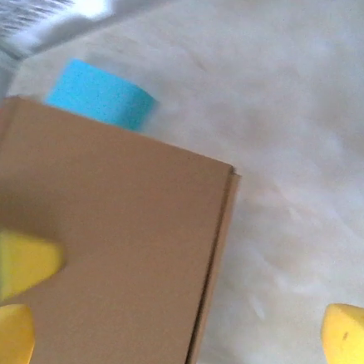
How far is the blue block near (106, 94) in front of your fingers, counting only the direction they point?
~338 mm.
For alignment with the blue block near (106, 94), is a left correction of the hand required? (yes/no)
Yes.
